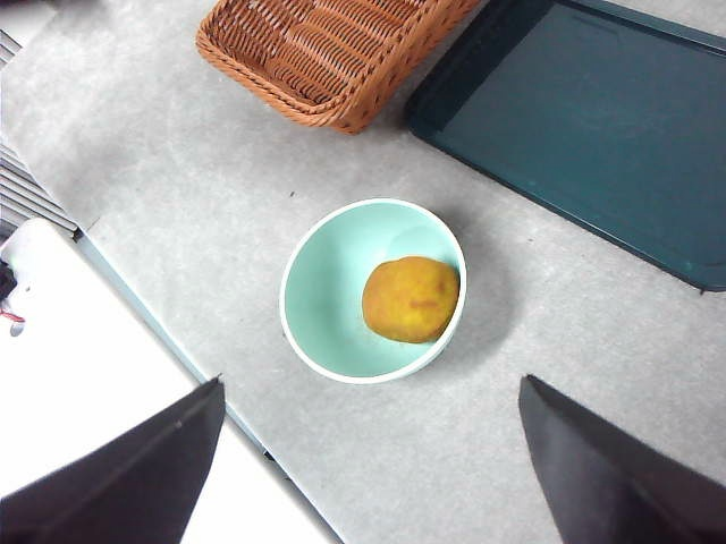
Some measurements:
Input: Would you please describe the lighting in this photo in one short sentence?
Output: The scene is brightly lit, with the white area at the lower left looking overexposed.
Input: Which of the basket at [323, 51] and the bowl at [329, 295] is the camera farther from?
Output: basket
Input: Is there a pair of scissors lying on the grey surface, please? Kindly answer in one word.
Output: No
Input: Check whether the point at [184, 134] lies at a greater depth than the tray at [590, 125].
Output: yes
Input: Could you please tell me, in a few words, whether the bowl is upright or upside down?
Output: Upright
